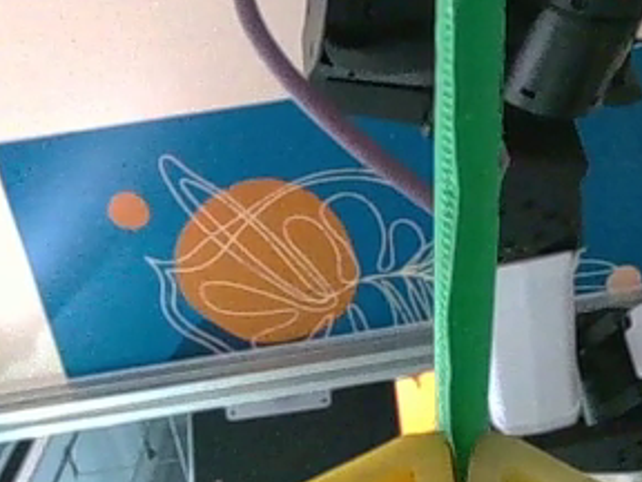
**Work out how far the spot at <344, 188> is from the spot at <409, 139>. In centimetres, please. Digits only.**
12.9

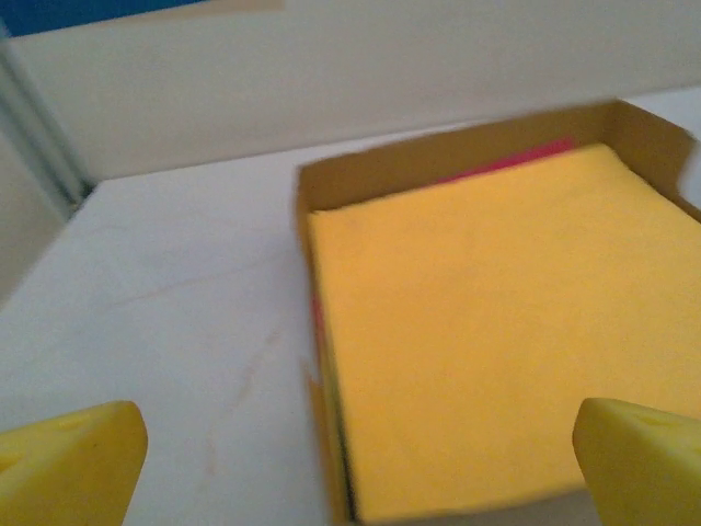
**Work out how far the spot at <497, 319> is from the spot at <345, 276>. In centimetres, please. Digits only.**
8.3

